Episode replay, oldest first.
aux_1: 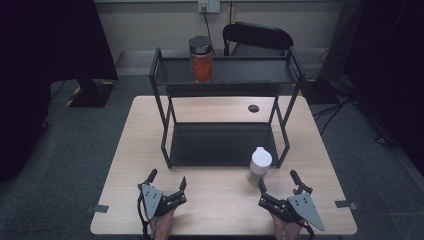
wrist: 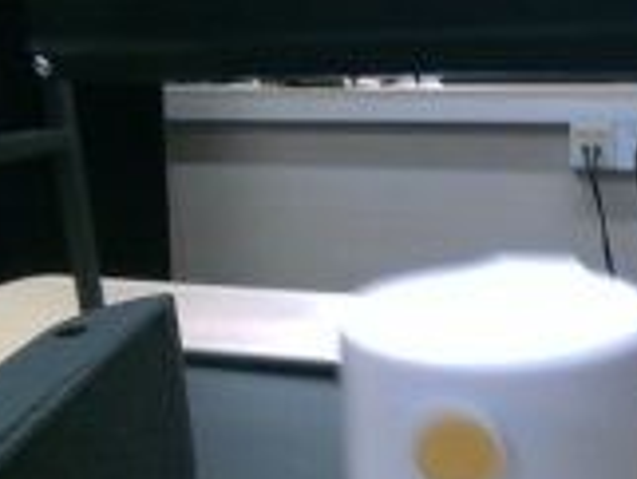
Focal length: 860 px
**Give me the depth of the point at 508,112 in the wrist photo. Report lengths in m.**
1.64

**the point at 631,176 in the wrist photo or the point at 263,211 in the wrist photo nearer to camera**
point at 631,176 in the wrist photo

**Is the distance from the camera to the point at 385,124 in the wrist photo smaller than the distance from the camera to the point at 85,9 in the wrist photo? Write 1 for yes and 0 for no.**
0

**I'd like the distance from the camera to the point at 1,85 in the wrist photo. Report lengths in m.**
1.64

